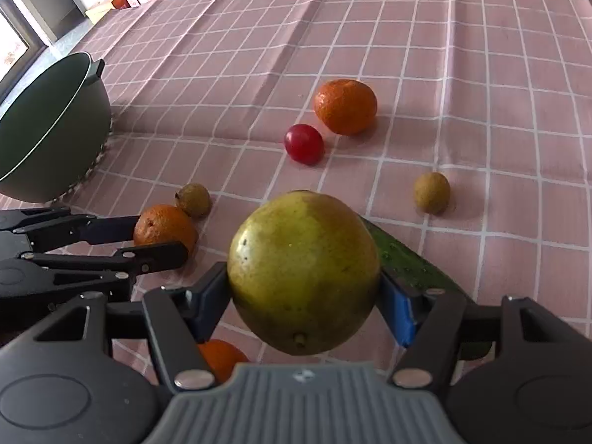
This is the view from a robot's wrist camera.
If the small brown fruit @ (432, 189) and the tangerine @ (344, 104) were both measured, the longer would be the tangerine.
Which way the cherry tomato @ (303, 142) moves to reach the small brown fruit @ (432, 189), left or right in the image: right.
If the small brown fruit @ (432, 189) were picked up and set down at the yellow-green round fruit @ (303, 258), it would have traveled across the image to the left.
